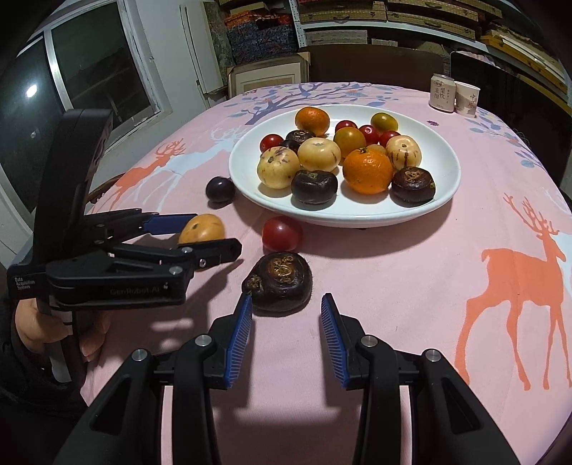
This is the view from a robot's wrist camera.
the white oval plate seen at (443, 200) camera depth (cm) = 14
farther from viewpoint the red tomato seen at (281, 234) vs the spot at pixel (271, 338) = red tomato seen at (281, 234)
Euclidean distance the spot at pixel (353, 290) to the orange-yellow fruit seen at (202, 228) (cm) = 12
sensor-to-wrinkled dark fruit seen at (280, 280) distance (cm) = 14
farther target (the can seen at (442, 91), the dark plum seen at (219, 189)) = can
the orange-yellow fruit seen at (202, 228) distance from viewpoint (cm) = 16
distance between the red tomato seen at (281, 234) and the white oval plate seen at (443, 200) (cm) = 13
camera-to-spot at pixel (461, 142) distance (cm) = 25
